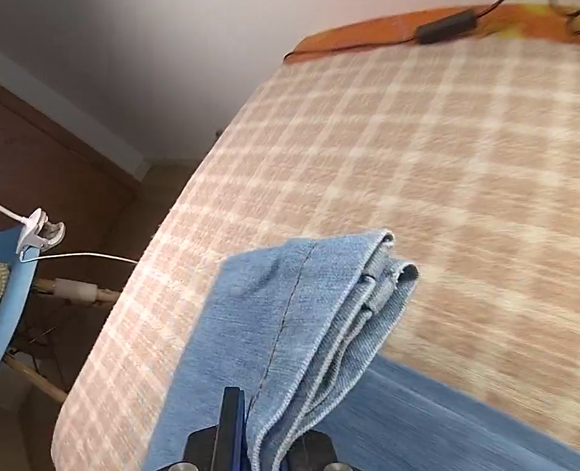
Seen from the camera, point column 468, row 43 lies at a depth of 278 millimeters.
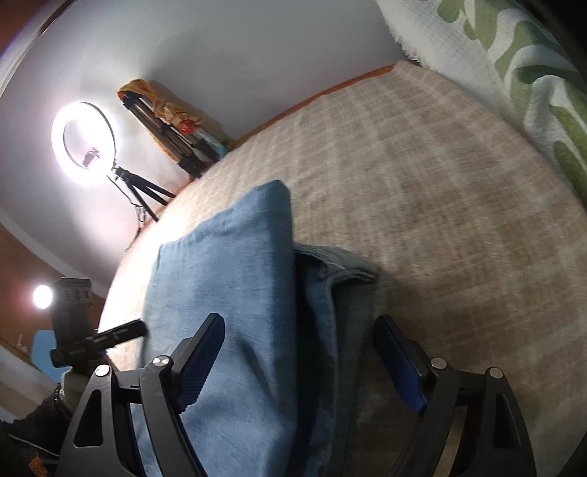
Seen from the camera, point column 163, row 337 lies at a depth of 175 millimeters.
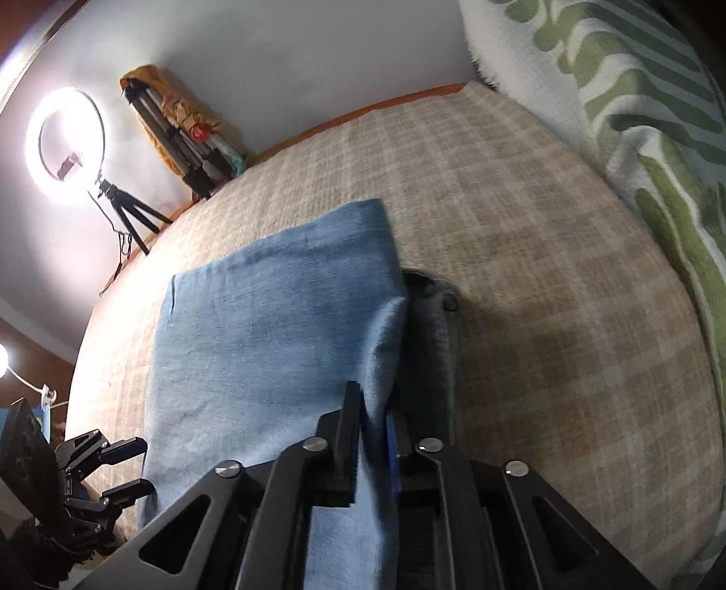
Seen from the camera, point column 489, row 506 lies at a depth of 56 millimeters.
